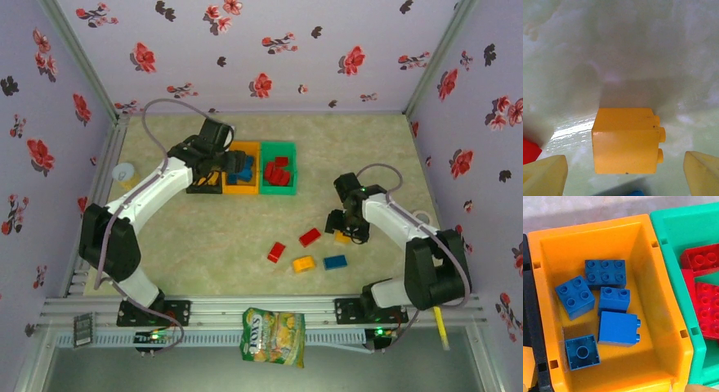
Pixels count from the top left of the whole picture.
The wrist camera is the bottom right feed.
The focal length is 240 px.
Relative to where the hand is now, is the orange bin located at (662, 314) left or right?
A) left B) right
B
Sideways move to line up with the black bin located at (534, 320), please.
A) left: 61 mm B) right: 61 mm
A
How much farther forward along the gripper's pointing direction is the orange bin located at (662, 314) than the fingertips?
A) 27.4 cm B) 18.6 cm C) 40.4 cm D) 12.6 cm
D
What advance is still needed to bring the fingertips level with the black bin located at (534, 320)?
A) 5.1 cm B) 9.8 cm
B
